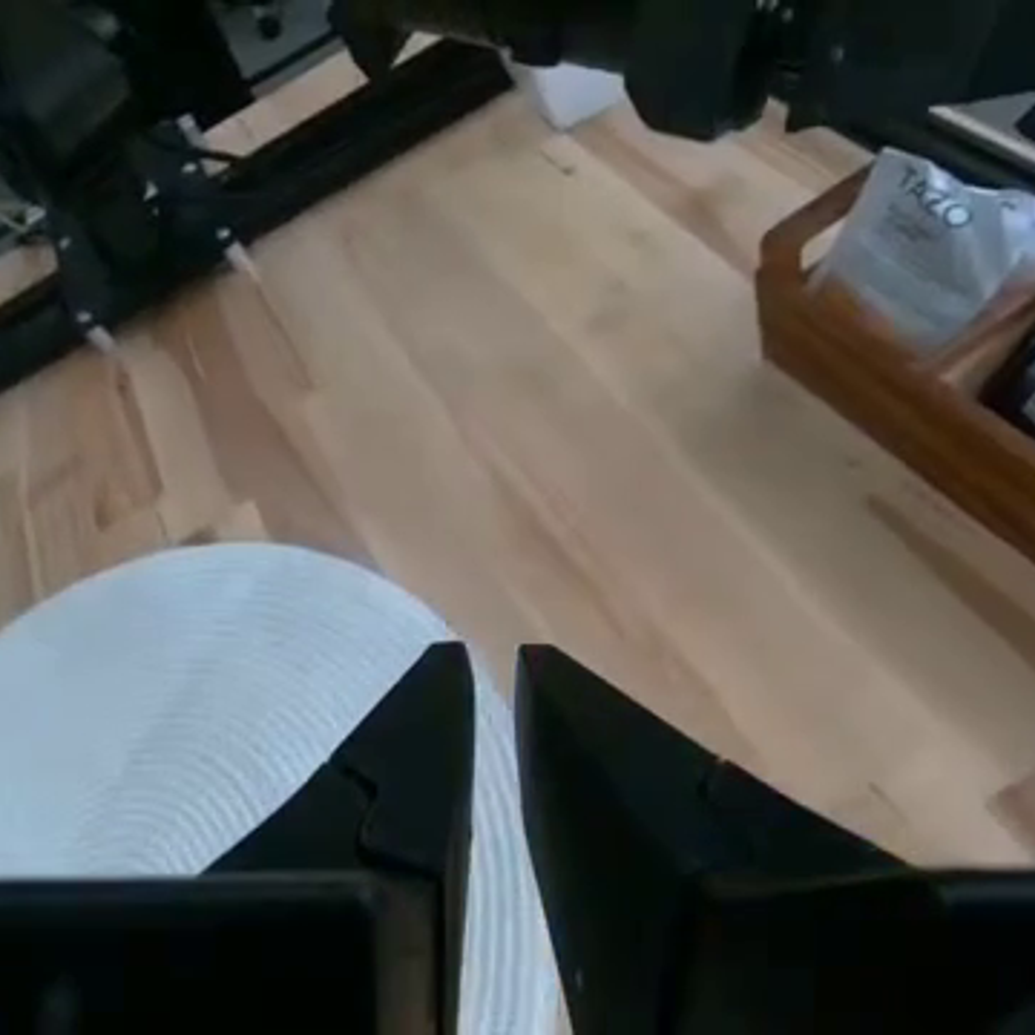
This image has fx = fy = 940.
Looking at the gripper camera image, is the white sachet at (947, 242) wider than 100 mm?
no
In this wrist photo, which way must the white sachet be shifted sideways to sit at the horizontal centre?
left
